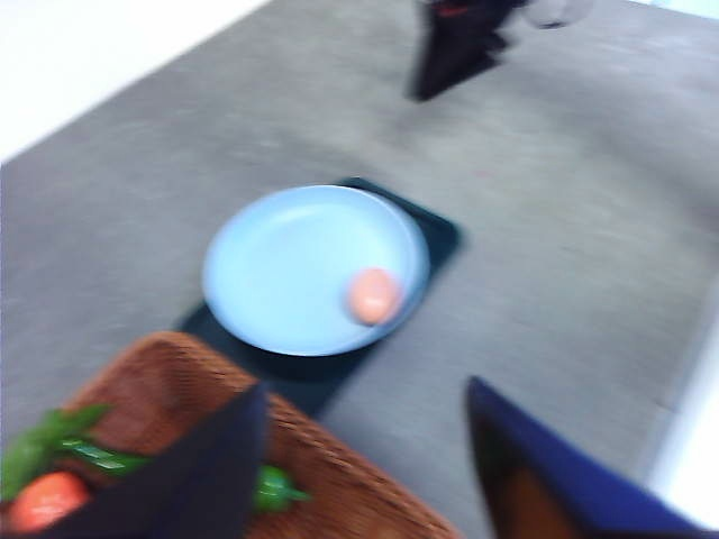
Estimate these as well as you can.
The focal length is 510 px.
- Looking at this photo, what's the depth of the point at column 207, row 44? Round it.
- That's 82 centimeters.
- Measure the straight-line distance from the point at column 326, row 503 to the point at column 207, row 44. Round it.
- Roughly 74 centimeters.
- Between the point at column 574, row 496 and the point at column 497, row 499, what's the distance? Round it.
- 3 centimeters
